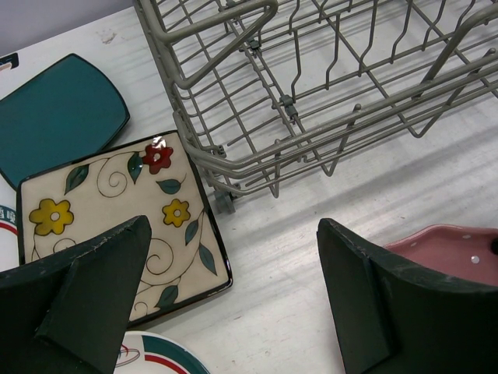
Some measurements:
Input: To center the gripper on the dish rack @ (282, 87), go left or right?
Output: right
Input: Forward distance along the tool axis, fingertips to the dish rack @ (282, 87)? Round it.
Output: roughly 28 cm
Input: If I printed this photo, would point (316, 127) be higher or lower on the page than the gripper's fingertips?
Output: higher
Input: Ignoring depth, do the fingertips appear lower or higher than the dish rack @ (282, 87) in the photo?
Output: lower
